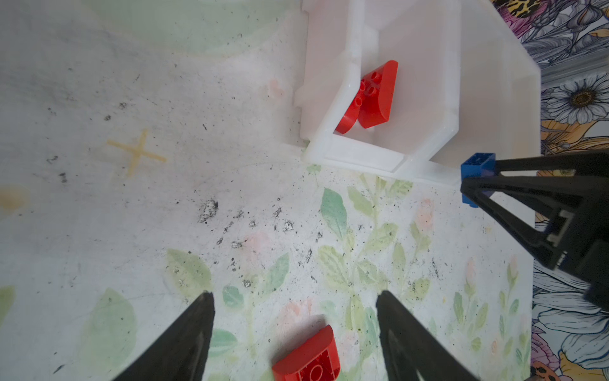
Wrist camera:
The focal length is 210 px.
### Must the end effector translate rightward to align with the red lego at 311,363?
yes

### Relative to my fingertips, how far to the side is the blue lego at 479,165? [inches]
6.5 inches to the right

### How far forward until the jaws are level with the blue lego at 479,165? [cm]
around 11.9 centimeters

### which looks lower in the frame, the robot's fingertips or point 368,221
the robot's fingertips

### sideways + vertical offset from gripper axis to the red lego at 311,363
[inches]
0.5 inches to the right; 4.7 inches down

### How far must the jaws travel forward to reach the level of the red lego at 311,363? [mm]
around 35 millimeters

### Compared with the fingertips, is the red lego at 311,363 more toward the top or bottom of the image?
bottom

